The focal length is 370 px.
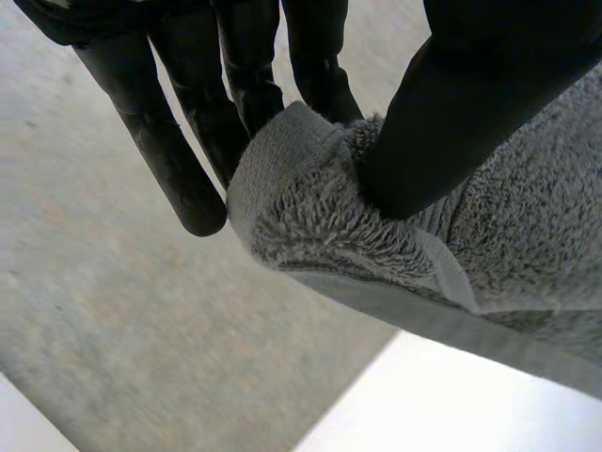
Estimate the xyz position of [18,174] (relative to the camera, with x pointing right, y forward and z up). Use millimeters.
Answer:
(-488, 629, 94)

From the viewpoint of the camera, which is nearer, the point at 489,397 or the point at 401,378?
the point at 489,397

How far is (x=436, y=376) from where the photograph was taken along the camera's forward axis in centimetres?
55.5

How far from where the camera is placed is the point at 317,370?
0.695m

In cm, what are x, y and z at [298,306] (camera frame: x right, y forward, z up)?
(-0.6, 70.1, -14.7)

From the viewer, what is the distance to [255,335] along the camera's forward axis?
2.227 feet

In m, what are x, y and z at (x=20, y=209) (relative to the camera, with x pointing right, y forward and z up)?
(-0.481, 0.625, 0.034)

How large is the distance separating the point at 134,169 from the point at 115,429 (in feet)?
1.478

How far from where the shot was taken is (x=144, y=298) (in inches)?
25.51

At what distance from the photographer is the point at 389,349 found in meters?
0.705

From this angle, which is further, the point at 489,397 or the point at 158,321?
the point at 158,321

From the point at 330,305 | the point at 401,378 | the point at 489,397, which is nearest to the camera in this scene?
the point at 489,397

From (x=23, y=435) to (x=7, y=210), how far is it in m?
0.360

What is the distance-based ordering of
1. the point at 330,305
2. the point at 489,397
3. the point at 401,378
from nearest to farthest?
1. the point at 489,397
2. the point at 401,378
3. the point at 330,305

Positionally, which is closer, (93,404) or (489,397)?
(489,397)

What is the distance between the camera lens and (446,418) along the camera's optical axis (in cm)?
48.6

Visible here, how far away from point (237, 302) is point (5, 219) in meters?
0.417

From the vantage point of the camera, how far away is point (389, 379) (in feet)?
2.051

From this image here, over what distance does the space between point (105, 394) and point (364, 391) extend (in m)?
0.445

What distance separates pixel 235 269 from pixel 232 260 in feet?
0.060

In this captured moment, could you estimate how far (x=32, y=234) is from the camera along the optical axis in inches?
24.60

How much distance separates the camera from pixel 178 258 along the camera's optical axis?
2.185ft

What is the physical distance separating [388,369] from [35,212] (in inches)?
26.49
